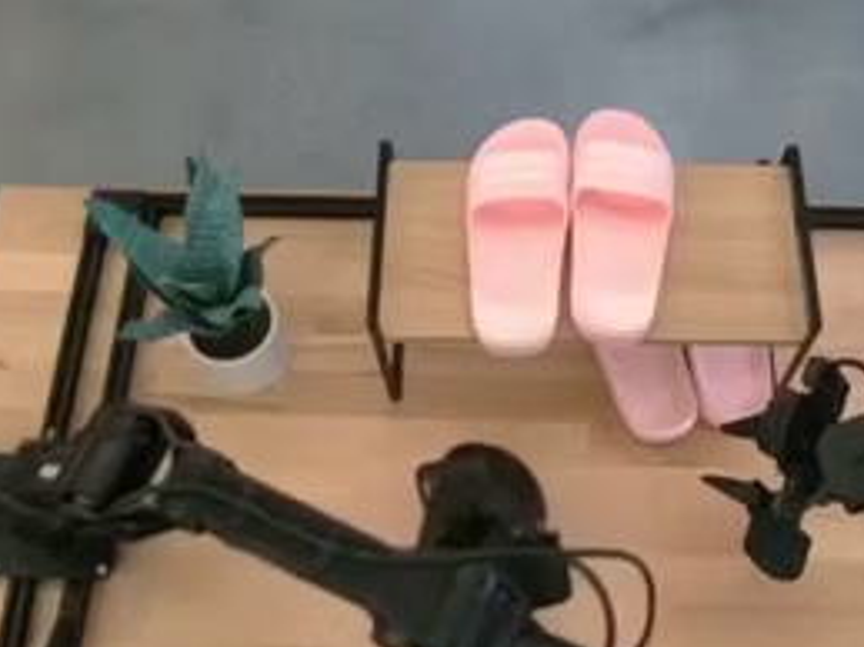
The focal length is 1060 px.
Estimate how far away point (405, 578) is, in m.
0.682
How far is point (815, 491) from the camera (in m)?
0.854
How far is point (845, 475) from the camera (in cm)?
75.1
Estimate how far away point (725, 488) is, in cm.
90.4
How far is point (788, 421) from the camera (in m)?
0.811
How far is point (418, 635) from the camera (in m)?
0.671
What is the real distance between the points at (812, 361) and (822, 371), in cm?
1.4
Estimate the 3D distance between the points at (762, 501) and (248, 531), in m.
0.423
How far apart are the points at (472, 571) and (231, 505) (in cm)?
15.8
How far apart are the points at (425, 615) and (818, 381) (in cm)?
40.2
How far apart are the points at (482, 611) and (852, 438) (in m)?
0.290
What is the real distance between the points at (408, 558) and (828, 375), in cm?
40.5
